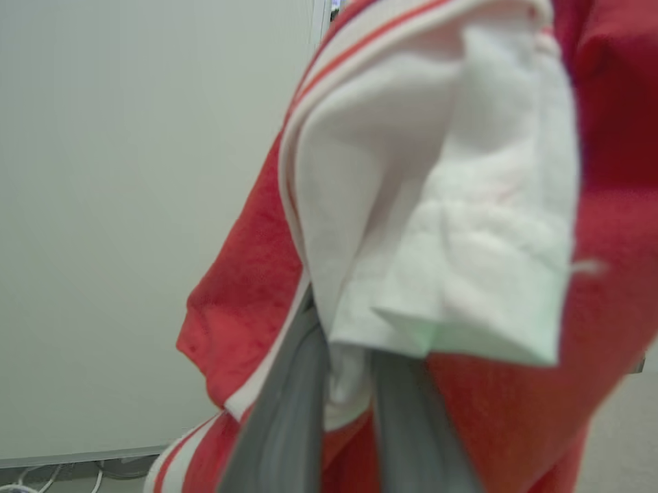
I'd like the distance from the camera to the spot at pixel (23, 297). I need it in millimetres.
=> approx. 548 mm
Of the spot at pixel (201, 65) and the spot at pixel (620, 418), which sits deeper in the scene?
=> the spot at pixel (201, 65)
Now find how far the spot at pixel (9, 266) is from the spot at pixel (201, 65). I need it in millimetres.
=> approx. 429 mm
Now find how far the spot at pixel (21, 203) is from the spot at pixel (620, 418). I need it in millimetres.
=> approx. 913 mm
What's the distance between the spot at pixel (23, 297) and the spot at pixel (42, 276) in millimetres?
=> approx. 45 mm
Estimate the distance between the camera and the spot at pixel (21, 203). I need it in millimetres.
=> approx. 516 mm
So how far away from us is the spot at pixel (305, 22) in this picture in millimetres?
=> approx. 546 mm
